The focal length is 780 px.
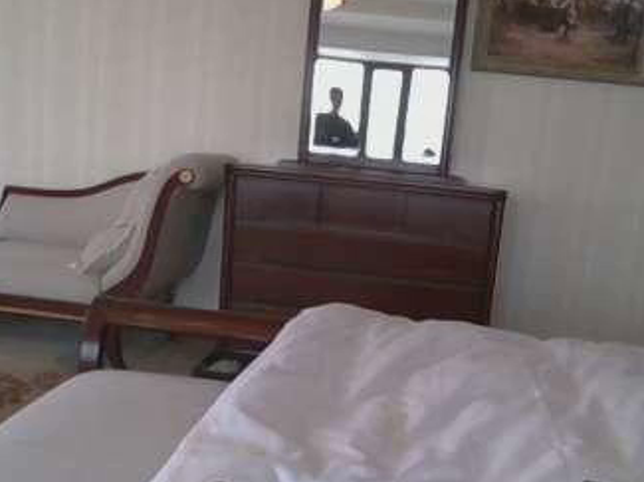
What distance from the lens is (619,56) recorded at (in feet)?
11.542

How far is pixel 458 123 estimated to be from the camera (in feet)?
11.953

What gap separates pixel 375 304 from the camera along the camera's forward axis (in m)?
3.275

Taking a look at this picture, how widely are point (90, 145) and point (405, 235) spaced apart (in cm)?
163.2

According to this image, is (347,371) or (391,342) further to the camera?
(391,342)

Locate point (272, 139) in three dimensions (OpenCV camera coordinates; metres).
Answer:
(-0.227, -0.466, 3.753)

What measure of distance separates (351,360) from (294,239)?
193.7cm

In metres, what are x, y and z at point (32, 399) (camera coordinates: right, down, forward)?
(-1.030, 0.569, 2.796)

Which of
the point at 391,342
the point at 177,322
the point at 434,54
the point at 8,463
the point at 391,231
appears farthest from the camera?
the point at 434,54

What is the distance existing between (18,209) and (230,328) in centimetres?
234.8

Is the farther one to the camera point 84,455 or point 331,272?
point 331,272

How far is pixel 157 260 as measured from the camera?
3.172 meters

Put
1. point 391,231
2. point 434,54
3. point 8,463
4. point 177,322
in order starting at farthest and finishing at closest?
1. point 434,54
2. point 391,231
3. point 177,322
4. point 8,463

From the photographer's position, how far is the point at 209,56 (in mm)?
3745

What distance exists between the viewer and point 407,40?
3.594 meters

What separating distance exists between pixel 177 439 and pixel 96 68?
2784mm

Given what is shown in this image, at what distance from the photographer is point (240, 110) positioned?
3.755m

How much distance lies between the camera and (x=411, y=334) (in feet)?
5.113

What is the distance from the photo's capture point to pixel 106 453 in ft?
4.316

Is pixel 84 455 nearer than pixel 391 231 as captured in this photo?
Yes

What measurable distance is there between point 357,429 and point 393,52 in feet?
9.213

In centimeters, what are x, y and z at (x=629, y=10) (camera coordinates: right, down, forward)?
(136.2, -101.3, 349.1)

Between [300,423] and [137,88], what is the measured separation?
10.011ft
